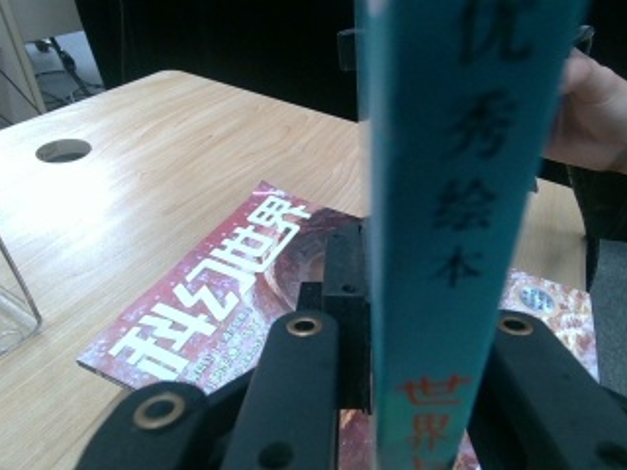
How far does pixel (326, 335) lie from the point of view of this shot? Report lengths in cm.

Pixel (326, 335) sits about 7.1 centimetres away.

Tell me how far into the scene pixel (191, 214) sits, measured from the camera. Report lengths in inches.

Somewhere near 15.2 inches.

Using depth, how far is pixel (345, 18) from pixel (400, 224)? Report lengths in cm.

I get 129.2 centimetres.

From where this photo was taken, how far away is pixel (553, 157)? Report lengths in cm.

It's 30.1 centimetres away.

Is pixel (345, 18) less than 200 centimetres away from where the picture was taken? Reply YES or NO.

YES

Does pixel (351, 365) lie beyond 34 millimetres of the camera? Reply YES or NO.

YES

